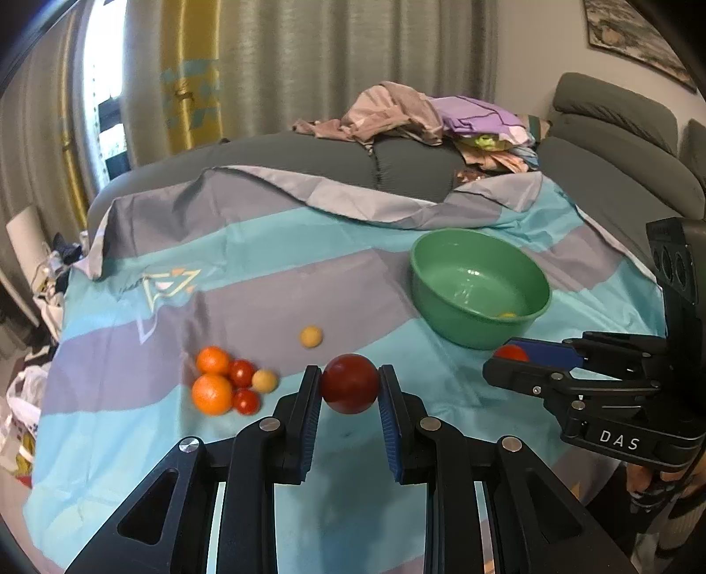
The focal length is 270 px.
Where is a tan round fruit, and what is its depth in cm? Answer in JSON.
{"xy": [265, 381], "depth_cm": 26.8}
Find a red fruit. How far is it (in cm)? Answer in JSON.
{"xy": [351, 379], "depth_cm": 10.9}
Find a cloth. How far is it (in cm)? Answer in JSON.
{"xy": [391, 108], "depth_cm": 55.0}
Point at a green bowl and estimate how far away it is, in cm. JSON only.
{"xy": [469, 277], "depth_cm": 41.7}
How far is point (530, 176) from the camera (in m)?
0.576
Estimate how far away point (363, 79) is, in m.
0.848
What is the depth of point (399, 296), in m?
0.354
